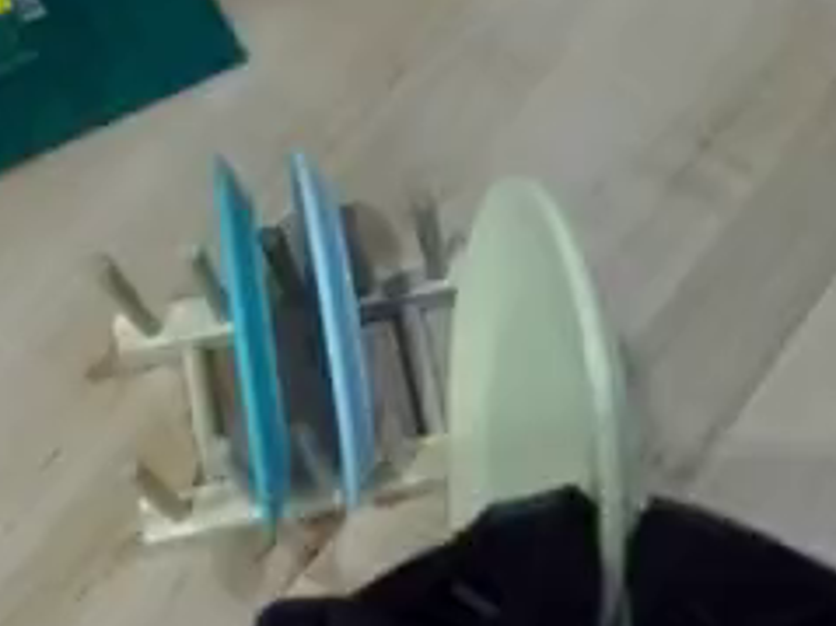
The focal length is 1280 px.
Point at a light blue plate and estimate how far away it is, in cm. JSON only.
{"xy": [316, 204], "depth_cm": 35.4}
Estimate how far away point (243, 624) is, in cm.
43.4
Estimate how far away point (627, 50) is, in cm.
50.5
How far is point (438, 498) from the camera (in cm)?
44.9
